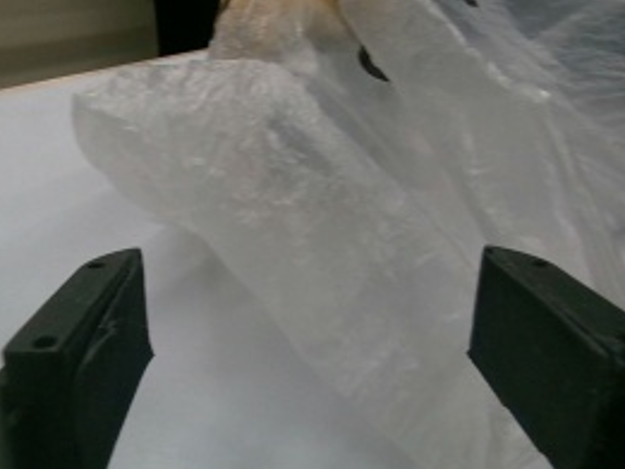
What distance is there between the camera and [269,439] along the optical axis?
0.194 meters

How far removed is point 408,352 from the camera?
0.172 metres

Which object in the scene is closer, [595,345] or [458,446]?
[595,345]

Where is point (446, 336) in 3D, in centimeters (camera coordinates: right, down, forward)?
(4.3, 3.3, 17.2)

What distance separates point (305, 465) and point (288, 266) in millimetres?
76

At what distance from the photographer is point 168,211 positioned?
0.177m

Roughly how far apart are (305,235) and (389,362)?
0.050 metres

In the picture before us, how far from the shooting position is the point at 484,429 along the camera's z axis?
17.0 cm

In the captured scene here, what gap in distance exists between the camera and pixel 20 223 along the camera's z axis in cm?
29.1

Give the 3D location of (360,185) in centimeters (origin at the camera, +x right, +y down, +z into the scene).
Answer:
(1.5, -1.6, 17.0)

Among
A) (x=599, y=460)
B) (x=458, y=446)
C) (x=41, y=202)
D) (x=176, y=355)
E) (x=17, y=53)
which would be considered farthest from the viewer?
(x=17, y=53)

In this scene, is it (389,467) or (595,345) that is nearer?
(595,345)

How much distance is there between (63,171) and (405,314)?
279 mm

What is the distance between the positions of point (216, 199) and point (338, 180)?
0.040 m

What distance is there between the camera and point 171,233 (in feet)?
0.981

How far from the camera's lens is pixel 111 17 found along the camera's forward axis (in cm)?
180.8

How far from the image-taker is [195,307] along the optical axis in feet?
0.820

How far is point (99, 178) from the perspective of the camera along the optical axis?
0.346 metres

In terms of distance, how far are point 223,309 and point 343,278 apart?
99 mm

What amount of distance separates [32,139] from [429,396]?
35.4cm

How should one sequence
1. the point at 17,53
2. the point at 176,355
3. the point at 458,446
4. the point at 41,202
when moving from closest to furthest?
the point at 458,446 < the point at 176,355 < the point at 41,202 < the point at 17,53

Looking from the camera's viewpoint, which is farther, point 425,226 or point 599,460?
point 425,226

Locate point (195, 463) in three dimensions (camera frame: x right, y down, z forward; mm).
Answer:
(-42, 83, 181)
